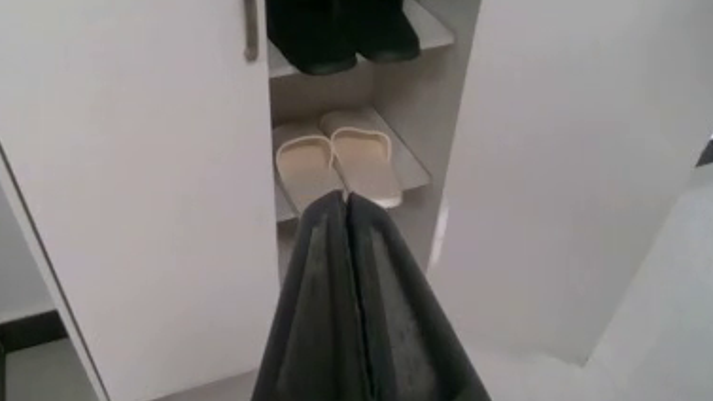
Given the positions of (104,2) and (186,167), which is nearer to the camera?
(104,2)

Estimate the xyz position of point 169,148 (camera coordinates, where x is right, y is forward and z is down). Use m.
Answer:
(-0.199, 0.650, -0.054)

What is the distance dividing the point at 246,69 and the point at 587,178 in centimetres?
45.8

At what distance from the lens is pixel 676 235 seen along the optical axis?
1.466 m

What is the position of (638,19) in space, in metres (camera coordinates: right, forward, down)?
(0.287, 0.689, -0.185)

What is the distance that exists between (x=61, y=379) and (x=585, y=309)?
0.931m

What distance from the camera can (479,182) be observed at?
88.3cm

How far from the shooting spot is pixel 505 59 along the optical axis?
0.761 meters

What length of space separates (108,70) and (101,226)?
0.624ft

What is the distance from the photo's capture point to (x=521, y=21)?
727mm

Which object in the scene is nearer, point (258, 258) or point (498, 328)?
point (258, 258)

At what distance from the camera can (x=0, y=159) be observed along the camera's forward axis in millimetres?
565

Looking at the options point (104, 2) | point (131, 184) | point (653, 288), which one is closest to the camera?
point (104, 2)

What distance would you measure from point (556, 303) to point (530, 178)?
25.1 cm

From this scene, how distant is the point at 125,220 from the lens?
2.239 feet

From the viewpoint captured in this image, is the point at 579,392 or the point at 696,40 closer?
the point at 696,40

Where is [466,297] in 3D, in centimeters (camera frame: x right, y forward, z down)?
(17.5, 103.4, 16.0)

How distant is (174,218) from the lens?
715 millimetres

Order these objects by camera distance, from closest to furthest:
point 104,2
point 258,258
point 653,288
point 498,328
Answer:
point 104,2 → point 258,258 → point 498,328 → point 653,288

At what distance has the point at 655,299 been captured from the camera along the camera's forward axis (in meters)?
1.347

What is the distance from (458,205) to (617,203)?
20.4cm

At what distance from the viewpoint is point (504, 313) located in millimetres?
1039

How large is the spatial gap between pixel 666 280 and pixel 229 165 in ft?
3.502
